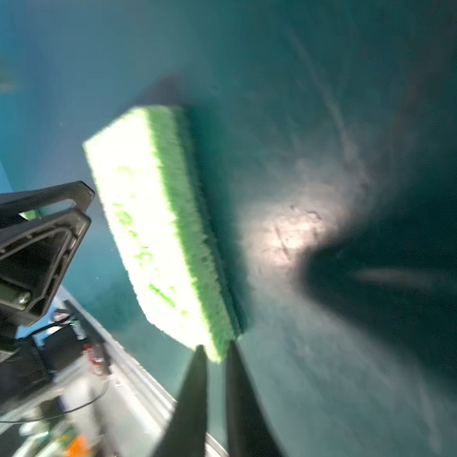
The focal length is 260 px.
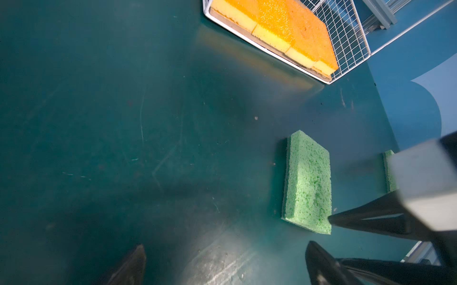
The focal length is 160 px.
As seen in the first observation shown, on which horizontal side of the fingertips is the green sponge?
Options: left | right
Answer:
left
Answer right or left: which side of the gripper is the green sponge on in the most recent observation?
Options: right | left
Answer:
right
